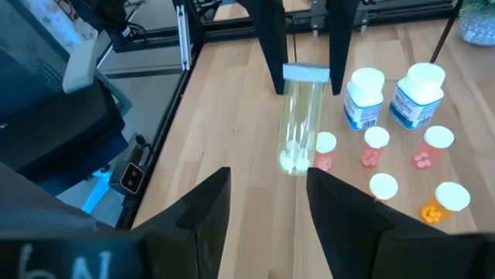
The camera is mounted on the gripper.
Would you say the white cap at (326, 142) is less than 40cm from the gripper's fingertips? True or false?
true
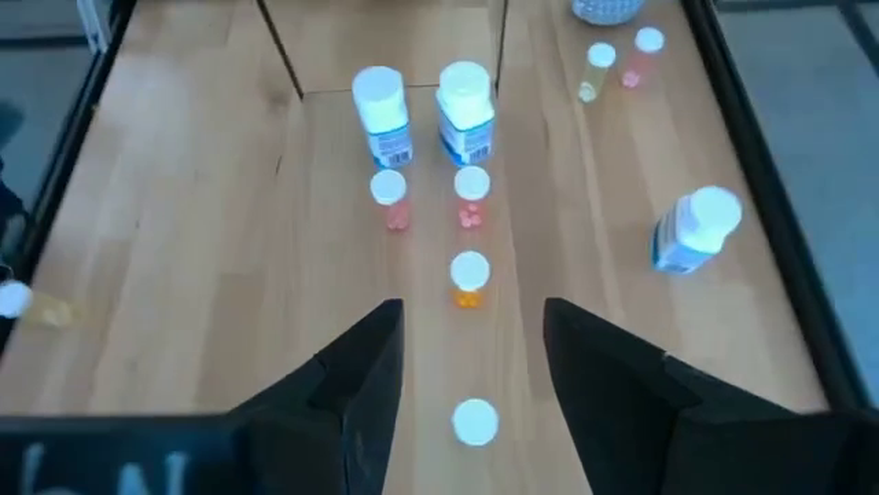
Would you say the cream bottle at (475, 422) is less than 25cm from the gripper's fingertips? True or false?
true
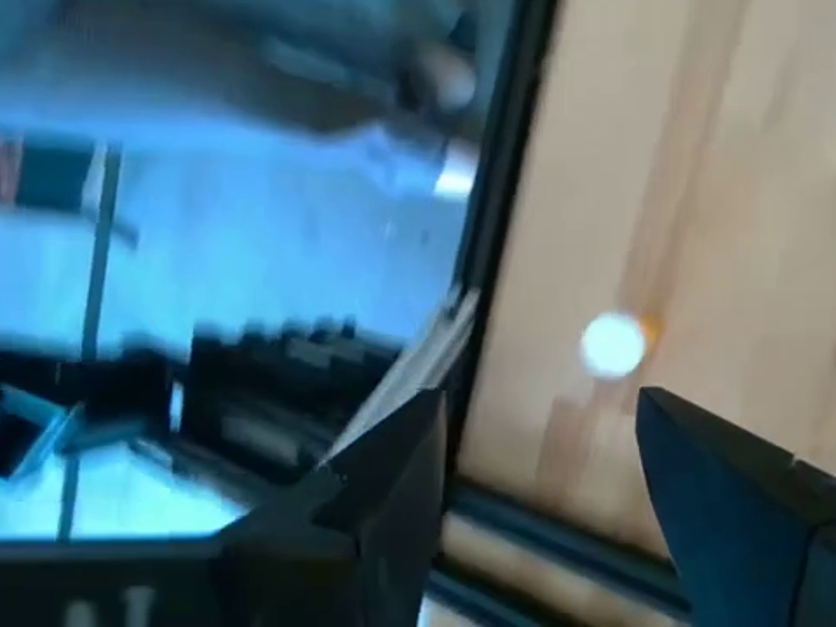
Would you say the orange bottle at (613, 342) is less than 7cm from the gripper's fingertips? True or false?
false
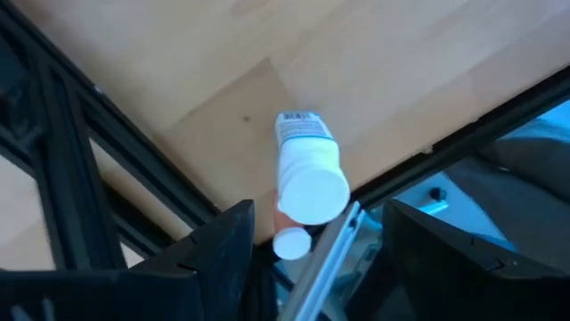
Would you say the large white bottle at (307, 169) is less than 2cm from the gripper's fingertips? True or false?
false
